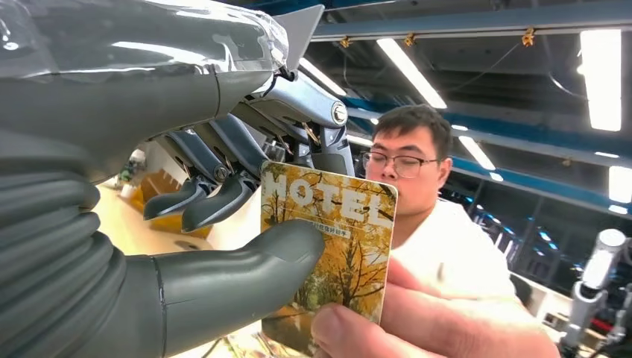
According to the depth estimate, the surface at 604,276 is 137 cm from the camera.
